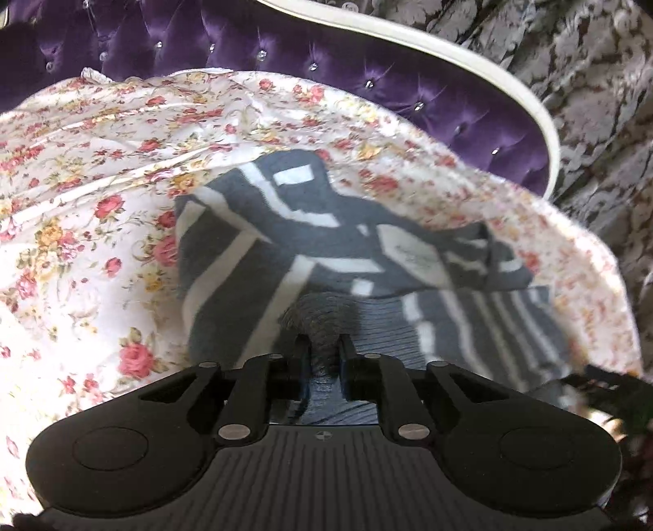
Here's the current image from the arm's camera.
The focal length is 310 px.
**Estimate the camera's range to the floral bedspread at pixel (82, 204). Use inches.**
Approx. 6.9 in

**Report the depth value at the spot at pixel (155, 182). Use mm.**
Approx. 203 mm

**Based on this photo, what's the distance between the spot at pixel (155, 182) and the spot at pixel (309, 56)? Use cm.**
Approx. 36.2 cm

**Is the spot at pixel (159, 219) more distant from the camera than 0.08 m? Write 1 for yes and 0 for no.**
1

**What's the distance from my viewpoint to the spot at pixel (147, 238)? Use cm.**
Approx. 17.8 cm

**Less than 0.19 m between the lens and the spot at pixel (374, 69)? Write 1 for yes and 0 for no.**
0

